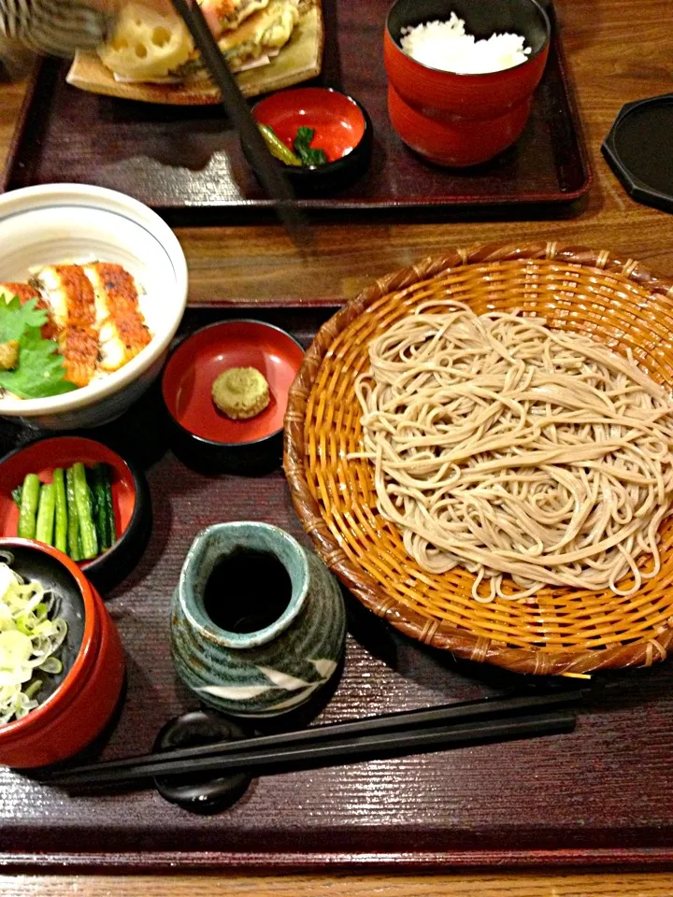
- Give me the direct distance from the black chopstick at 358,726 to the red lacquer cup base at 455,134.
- I'd say 32.1 cm.
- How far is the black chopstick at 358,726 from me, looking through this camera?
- It's 36.4 cm away.
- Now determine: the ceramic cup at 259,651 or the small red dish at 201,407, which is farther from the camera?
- I'd go with the small red dish.
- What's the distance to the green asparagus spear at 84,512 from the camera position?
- Depth: 40.4 cm.
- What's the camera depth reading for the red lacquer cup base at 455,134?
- Around 50.0 cm.
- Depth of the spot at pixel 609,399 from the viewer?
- The depth is 43.8 cm.
